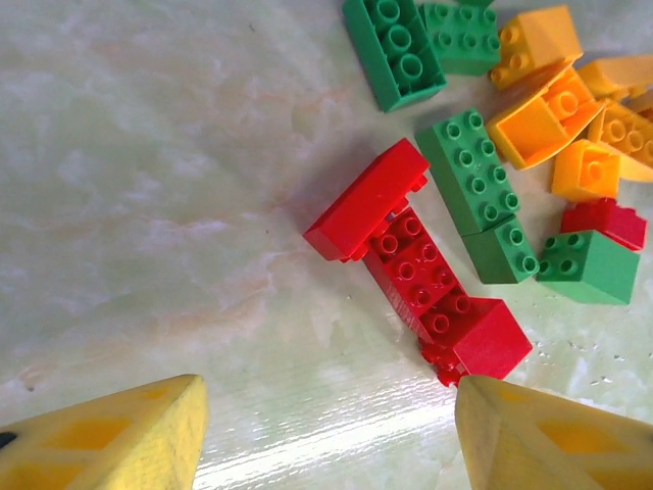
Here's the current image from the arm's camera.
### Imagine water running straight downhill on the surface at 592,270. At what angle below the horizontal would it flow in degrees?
1°.

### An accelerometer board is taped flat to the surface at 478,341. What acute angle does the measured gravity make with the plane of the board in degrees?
86°.

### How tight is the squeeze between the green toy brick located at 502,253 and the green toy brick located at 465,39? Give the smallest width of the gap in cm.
9.0 centimetres.

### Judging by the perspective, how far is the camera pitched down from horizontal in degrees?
72°.

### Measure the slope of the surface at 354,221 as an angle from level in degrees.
3°.

